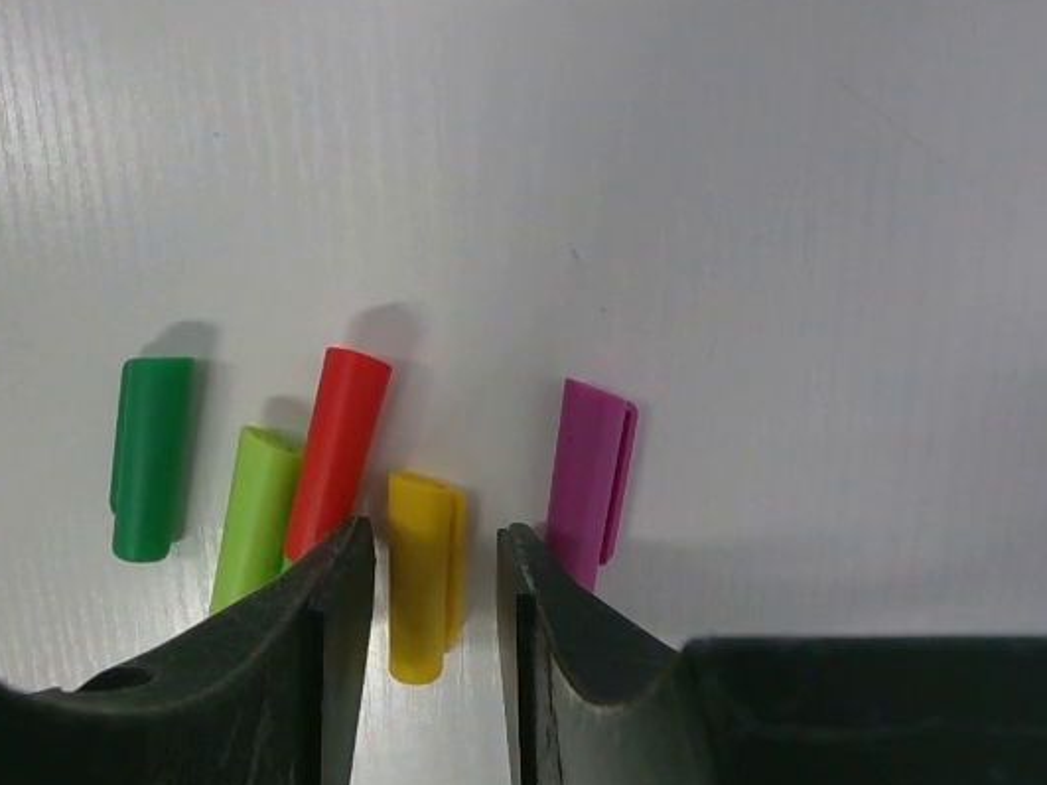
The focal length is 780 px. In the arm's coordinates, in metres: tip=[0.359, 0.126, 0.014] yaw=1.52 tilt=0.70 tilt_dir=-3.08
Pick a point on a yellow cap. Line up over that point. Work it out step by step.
Yellow cap: at (424, 569)
Spot straight below the gripper: (448, 529)
Offset right in the image ≈ -0.004 m
Offset up in the image ≈ -0.007 m
Image right, in the arm's axes = (cos(yaw), sin(yaw)) = (cos(1.52), sin(1.52)) = (0.051, 0.999)
Image up, in the arm's axes = (-sin(yaw), cos(yaw)) = (-0.999, 0.051)
Move = offset right * image right + offset up * image up = -0.004 * (0.051, 0.999) + (-0.007) * (-0.999, 0.051) = (0.007, -0.004) m
Goal = tip + move = (0.359, 0.126) + (0.007, -0.004) = (0.366, 0.122) m
Distance to move = sqrt(0.007^2 + (-0.004)^2) = 0.008 m
Already lined up (within 0.02 m)? 0.008 < 0.02, so yes
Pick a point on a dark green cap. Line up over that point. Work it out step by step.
Dark green cap: at (150, 458)
Spot straight below the gripper: (448, 529)
Offset right in the image ≈ -0.057 m
Offset up in the image ≈ 0.013 m
Image right, in the arm's axes = (cos(yaw), sin(yaw)) = (cos(1.52), sin(1.52)) = (0.051, 0.999)
Image up, in the arm's axes = (-sin(yaw), cos(yaw)) = (-0.999, 0.051)
Move = offset right * image right + offset up * image up = -0.057 * (0.051, 0.999) + 0.013 * (-0.999, 0.051) = (-0.016, -0.056) m
Goal = tip + move = (0.359, 0.126) + (-0.016, -0.056) = (0.343, 0.070) m
Distance to move = sqrt((-0.016)^2 + (-0.056)^2) = 0.058 m
Already lined up (within 0.02 m)? 0.058 >= 0.02, so no
